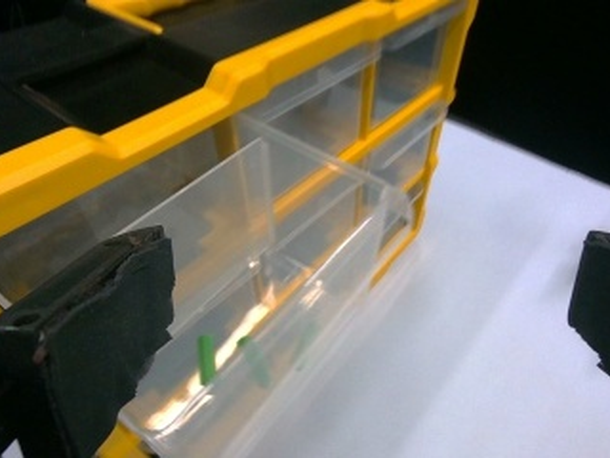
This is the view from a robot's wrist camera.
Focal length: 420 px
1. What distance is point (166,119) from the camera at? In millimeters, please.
about 179 mm
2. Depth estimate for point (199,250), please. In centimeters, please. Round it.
about 20 cm
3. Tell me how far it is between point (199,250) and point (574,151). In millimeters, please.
about 1326 mm
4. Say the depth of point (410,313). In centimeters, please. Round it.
about 45 cm
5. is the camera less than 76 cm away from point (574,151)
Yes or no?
no
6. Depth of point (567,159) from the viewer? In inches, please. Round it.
about 48 in
